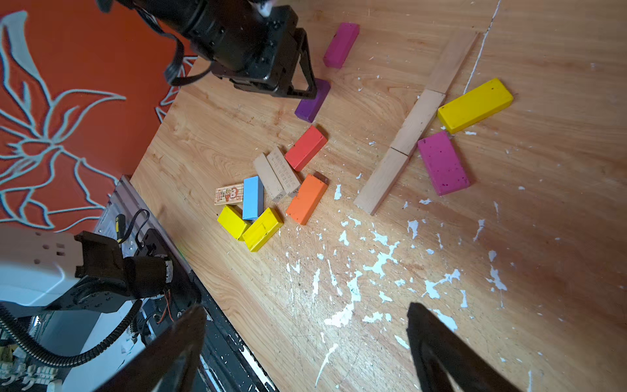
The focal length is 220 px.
**Does moving the yellow block at (490, 97) rightward, as the camera sees it, eat into the gap between it and the red block at (312, 140)? Return JSON.**
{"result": "no"}

**If the image's left-right axis were reversed, which side of the yellow block at (490, 97) would the red block at (312, 140) be on: right or left? Return JSON.**
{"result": "right"}

**Is the purple block at (308, 108) the wrong answer to 'which is more to the left in this image, the purple block at (308, 108) or the magenta block at (447, 174)?'
Return JSON.**
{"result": "no"}

**To crop away whatever lies beyond the magenta block at (447, 174), on the side opposite the purple block at (308, 108), which edge of the image would you trim, left or right? Return JSON.**
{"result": "right"}

